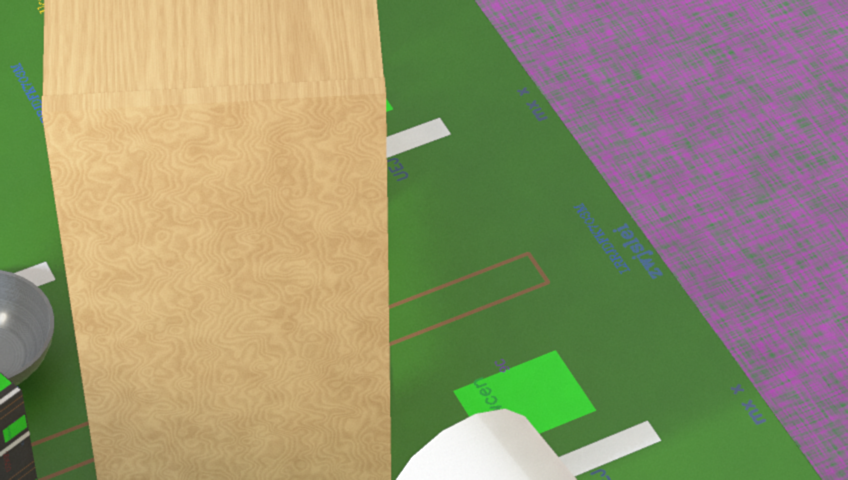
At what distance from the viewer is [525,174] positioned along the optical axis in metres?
2.344

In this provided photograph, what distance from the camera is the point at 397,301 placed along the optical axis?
2.255 m

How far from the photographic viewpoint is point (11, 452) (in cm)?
201.8

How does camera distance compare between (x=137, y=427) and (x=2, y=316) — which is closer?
(x=137, y=427)

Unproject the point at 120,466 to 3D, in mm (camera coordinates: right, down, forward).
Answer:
(-215, 160, 1971)

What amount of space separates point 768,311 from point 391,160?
1.054 metres

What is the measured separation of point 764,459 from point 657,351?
0.131m

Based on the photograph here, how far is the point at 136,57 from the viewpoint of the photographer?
1.721 metres

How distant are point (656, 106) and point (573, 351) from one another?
4.376 feet

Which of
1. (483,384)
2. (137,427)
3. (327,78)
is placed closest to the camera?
(327,78)

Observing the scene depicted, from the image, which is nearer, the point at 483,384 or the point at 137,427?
the point at 137,427

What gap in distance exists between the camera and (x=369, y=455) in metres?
1.984

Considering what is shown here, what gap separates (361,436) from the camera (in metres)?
1.966

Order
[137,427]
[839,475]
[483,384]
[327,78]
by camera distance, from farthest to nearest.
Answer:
1. [839,475]
2. [483,384]
3. [137,427]
4. [327,78]

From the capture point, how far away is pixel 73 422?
2175mm

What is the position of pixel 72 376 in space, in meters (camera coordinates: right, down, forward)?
(-0.278, 0.108, 2.205)

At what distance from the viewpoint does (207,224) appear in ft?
5.841

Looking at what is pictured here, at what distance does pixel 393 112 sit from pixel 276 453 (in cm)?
49.8

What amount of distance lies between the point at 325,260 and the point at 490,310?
0.450 meters

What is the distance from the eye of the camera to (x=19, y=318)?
2.226 metres

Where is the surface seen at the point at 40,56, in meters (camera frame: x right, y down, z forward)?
(-0.335, -0.160, 2.434)

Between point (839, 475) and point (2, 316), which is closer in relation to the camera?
point (2, 316)

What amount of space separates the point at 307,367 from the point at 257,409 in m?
0.057
